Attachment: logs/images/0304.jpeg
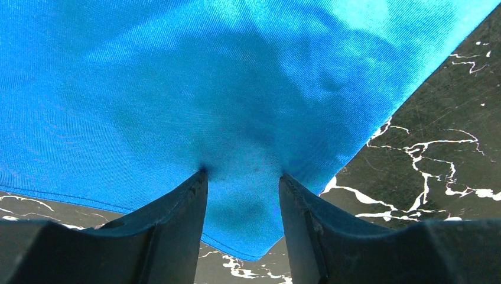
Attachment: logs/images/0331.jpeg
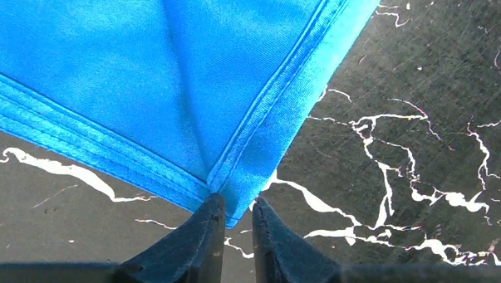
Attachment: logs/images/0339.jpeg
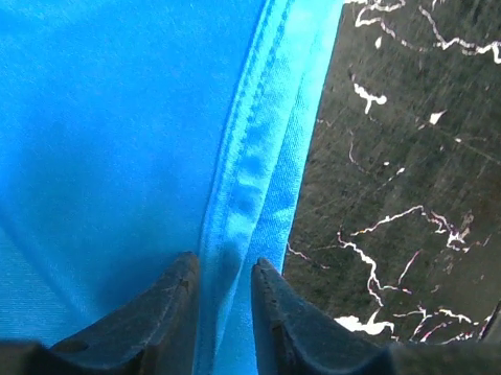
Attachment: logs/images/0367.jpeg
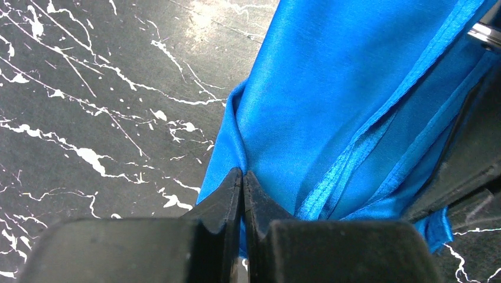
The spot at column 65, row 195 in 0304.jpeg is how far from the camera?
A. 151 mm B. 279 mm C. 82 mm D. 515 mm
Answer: A. 151 mm
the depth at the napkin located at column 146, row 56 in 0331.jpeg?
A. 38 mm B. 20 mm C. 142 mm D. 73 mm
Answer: C. 142 mm
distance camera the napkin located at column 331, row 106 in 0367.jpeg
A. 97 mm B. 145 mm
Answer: B. 145 mm
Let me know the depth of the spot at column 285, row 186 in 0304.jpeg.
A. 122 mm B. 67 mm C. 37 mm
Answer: A. 122 mm
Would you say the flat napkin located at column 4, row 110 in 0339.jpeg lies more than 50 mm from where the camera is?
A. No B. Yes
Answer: B. Yes
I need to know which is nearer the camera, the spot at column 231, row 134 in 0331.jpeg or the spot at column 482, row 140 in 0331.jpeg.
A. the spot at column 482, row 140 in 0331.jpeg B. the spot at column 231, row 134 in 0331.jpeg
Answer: B. the spot at column 231, row 134 in 0331.jpeg
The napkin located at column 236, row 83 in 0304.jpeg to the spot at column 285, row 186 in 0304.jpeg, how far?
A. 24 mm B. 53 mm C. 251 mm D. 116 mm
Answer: B. 53 mm
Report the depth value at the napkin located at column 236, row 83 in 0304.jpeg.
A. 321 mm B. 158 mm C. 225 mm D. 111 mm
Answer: D. 111 mm
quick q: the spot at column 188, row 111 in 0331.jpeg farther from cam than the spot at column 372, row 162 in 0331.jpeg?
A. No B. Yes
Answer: A. No
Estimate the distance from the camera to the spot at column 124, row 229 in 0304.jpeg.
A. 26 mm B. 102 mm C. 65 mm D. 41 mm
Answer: C. 65 mm
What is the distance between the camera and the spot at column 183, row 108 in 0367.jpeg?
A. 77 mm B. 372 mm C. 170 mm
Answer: C. 170 mm
